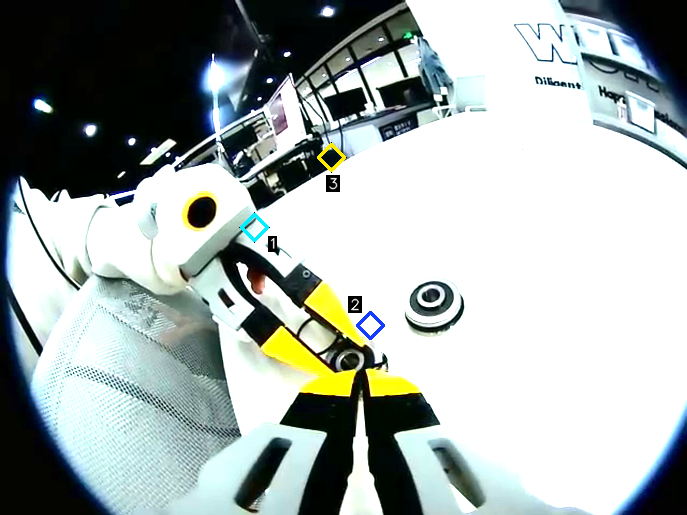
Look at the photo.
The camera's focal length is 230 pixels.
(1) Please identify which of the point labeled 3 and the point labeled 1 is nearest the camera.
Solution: The point labeled 1
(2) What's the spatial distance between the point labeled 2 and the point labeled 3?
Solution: 262.2 cm
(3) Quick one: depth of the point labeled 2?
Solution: 17.4 cm
